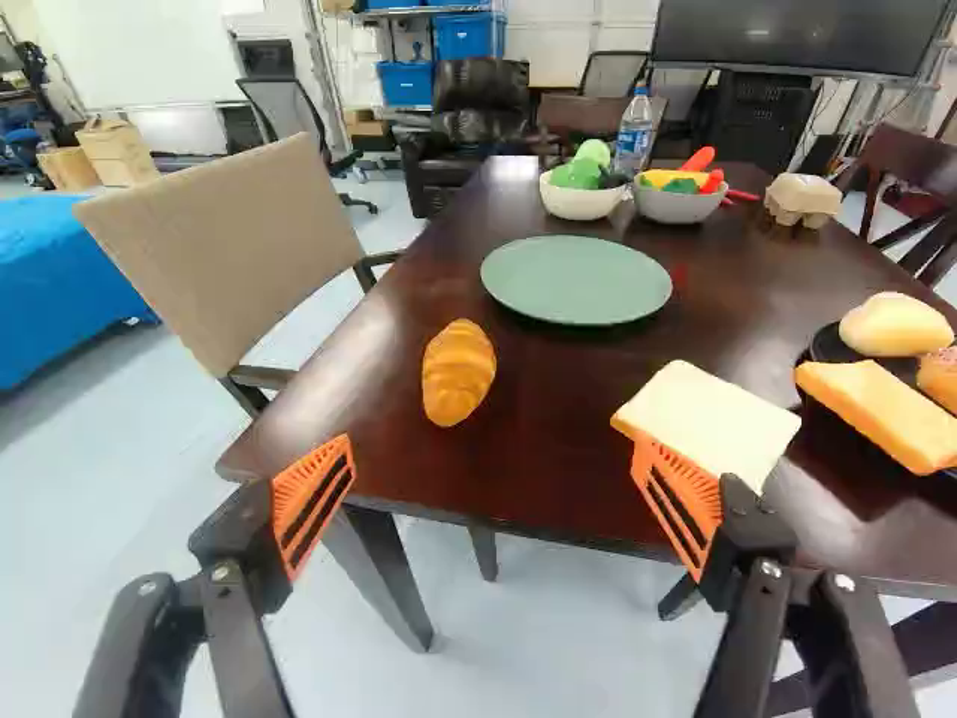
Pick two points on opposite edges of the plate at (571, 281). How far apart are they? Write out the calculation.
True size ≈ 25.1 cm
Edge pixels: (482, 281), (672, 281)
Size in pixels = 672 - 482 = 190 px
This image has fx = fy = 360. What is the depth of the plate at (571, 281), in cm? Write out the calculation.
Distance = focal length · true size / size in pixels = 360 · 25.1 / 190 = 47.6 cm
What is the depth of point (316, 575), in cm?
88.9
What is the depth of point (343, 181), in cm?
368.5
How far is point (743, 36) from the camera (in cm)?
238.5
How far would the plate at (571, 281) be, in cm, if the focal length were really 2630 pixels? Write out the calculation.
Distance = focal length · true size / size in pixels = 2630 · 25.1 / 190 = 347.4 cm
